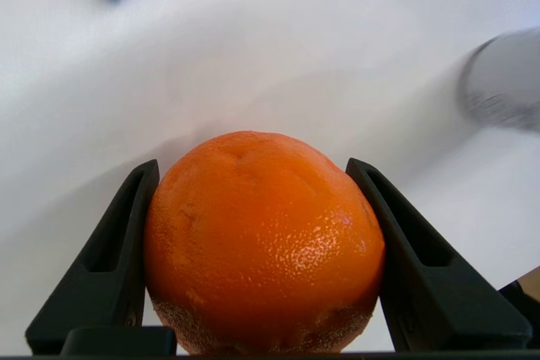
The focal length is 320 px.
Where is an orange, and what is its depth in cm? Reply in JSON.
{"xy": [264, 248], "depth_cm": 7.0}
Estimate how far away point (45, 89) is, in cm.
13.1
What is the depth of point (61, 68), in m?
0.130
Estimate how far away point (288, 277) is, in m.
0.069
